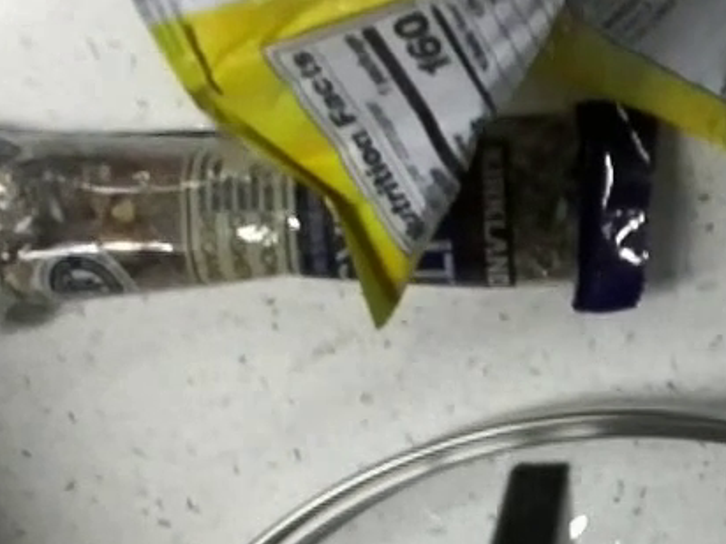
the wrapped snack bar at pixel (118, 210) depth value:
290 millimeters
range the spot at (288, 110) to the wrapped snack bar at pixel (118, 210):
78 millimeters
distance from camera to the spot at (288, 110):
222 millimeters
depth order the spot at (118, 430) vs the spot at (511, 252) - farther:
The spot at (118, 430)
